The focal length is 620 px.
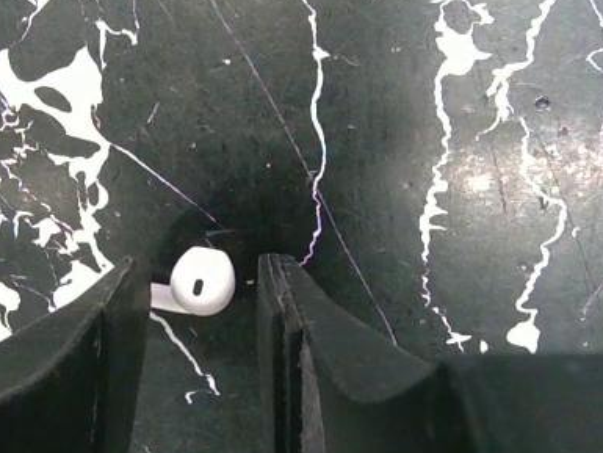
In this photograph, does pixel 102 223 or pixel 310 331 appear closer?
pixel 310 331

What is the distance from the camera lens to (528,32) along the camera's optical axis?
0.129 m

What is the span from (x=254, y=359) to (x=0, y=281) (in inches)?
2.88

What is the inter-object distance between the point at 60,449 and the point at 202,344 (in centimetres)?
10.3

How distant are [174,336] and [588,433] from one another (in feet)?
0.459

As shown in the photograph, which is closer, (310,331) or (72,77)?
(310,331)

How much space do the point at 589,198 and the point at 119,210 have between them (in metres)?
0.109

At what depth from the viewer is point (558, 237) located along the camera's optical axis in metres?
0.145

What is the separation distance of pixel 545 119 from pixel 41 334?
0.357 ft

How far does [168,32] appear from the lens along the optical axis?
135 millimetres

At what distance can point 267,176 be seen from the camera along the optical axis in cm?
14.5

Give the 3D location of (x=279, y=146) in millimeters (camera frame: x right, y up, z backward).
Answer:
(-5, 19, -143)

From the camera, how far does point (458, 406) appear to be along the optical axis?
35mm

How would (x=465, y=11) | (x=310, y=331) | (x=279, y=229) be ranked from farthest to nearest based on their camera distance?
(x=279, y=229) → (x=465, y=11) → (x=310, y=331)

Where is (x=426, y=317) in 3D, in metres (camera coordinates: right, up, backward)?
(0.030, -0.022, -0.155)

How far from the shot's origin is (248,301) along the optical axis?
15.8cm

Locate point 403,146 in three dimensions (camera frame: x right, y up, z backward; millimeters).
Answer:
(22, 18, -140)

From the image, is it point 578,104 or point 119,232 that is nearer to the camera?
point 578,104

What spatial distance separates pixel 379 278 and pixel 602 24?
7.2 cm

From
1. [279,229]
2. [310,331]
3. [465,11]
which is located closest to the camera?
[310,331]

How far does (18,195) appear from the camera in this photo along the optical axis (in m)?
0.153

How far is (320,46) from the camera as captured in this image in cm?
13.4

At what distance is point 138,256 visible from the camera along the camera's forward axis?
6.13 inches
